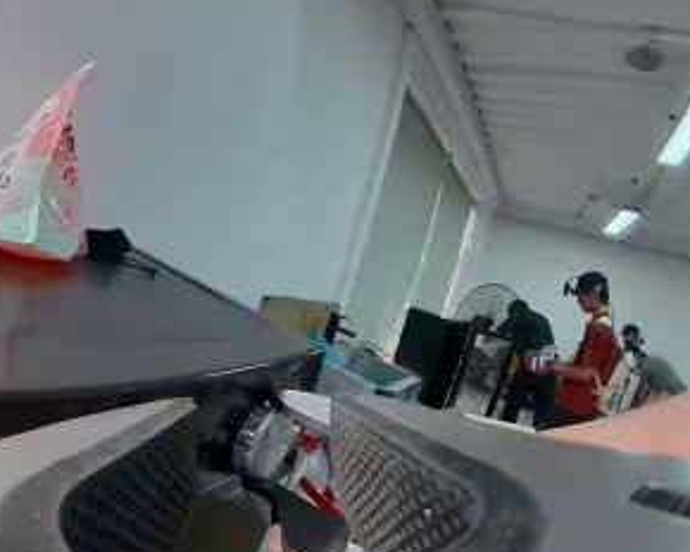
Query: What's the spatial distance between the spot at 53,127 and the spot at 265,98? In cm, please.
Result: 95
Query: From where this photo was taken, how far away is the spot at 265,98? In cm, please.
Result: 112
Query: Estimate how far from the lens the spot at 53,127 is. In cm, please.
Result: 28
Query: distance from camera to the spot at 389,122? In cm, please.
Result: 191
